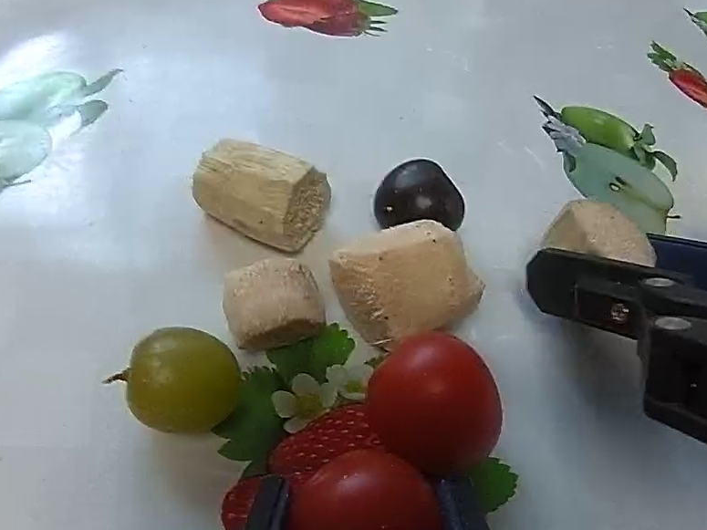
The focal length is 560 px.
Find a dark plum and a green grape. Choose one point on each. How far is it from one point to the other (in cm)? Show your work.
Dark plum: pixel (420, 195), depth ~ 16.5 cm
Green grape: pixel (182, 378), depth ~ 12.2 cm
Difference across the image ~ 7.8 cm
Depth difference = 16.5 - 12.2 = 4.3 cm
Distance = sqrt(difference across the image**2 + depth difference**2) = sqrt(7.8**2 + 4.3**2) = 8.9 cm
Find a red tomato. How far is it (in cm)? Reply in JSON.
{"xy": [365, 525], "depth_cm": 10.4}
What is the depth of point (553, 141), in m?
0.230
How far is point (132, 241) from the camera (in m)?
0.165
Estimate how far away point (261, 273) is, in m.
0.138
